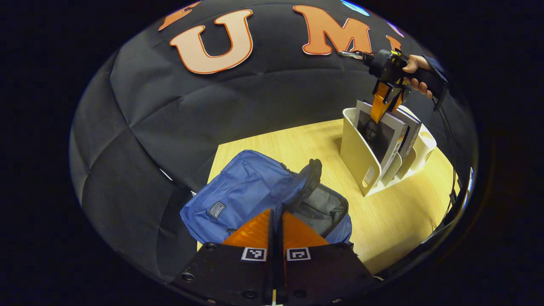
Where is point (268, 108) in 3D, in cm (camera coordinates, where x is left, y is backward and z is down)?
(0.8, -54.6, -23.1)

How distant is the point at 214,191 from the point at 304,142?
41.1 cm

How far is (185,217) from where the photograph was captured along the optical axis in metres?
0.255

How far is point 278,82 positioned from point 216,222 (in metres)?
0.548

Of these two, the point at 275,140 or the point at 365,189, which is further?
the point at 275,140

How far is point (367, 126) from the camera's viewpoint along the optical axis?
0.979 ft

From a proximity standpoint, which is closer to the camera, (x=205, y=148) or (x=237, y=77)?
(x=237, y=77)

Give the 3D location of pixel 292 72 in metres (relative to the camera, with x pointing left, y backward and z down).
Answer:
(-0.082, -0.415, -0.352)

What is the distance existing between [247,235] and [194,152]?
0.656m

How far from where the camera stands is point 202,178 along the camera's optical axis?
2.348ft

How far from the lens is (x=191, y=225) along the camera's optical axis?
23.8 cm

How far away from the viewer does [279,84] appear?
18.04 inches

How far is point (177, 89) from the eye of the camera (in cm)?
38.9

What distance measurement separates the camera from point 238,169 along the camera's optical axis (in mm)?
365

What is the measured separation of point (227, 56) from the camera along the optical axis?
0.330m

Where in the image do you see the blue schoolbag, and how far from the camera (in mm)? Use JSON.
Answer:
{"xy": [242, 194], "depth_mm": 315}

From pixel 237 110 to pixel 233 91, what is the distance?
0.338ft
